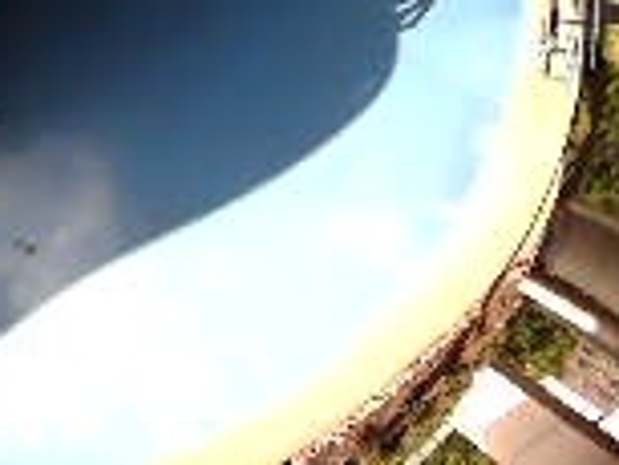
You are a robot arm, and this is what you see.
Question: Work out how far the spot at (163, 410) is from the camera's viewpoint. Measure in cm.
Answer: ~18.7 cm

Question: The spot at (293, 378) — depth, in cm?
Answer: ~27.2 cm

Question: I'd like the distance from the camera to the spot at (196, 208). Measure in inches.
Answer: ~4.7 in

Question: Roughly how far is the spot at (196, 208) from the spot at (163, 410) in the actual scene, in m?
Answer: ~0.161 m

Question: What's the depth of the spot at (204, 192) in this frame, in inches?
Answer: ~4.6 in

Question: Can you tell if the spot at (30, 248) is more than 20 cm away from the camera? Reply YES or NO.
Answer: NO

